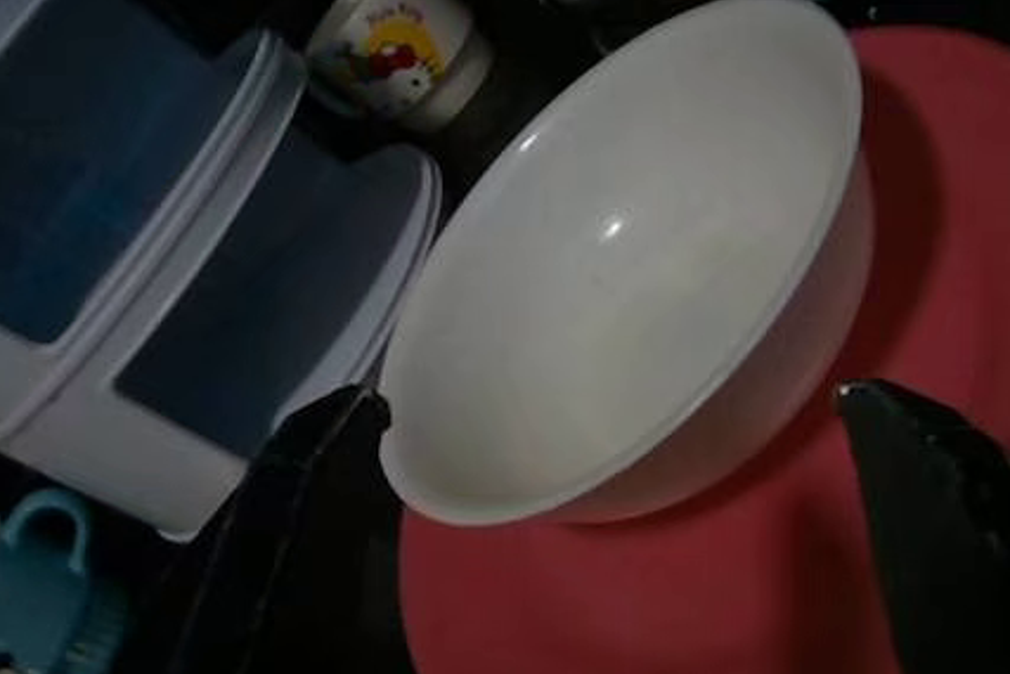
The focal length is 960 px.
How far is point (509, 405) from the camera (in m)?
0.256
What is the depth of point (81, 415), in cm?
35.8
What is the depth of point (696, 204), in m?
0.259
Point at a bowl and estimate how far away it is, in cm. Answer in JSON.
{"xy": [635, 266], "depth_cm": 26.8}
